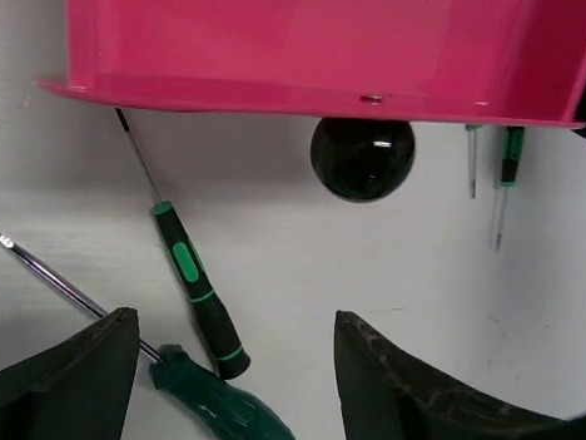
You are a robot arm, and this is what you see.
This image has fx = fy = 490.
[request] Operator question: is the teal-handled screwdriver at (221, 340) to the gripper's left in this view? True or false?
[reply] true
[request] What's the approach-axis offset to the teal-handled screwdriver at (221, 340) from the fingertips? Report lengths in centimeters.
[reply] around 4.9 centimeters
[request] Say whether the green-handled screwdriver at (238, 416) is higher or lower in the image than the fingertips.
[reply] lower
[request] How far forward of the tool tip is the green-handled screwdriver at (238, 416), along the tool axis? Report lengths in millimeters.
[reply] around 19 millimeters
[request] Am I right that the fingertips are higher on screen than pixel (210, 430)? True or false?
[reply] true
